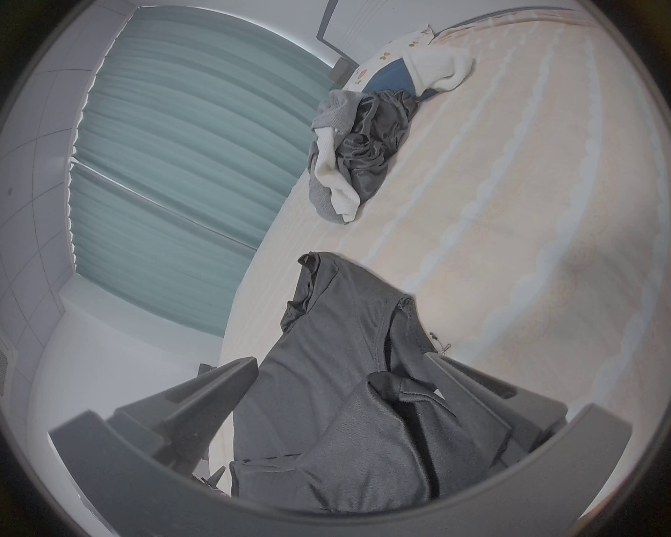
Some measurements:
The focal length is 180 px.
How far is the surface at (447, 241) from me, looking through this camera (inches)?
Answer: ~5.7 inches.
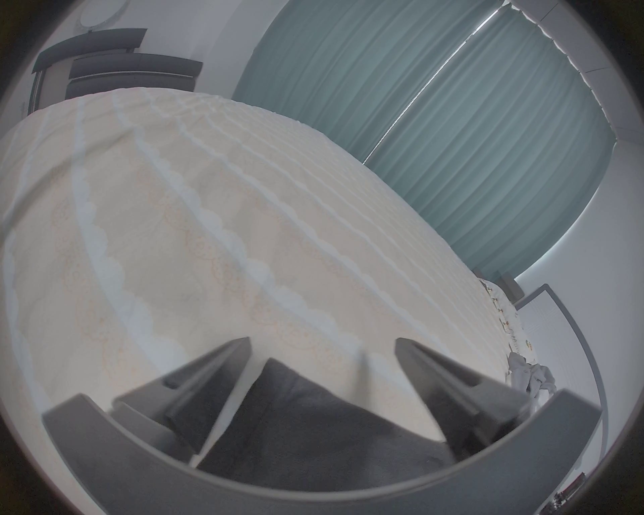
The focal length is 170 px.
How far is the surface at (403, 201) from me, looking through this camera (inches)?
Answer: ~36.3 inches.
